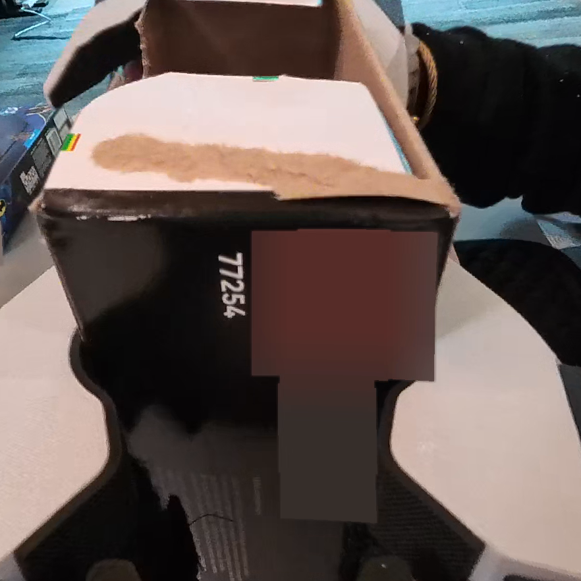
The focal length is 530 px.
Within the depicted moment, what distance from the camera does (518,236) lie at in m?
0.474

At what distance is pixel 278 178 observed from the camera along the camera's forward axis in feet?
0.252

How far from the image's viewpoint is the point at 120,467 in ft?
0.236

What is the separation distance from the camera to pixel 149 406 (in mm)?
96

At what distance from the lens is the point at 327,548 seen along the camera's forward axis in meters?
0.119

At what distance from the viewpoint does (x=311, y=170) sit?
7.9 centimetres

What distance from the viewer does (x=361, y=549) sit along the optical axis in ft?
0.392

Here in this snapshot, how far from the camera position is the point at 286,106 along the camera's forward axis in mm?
93
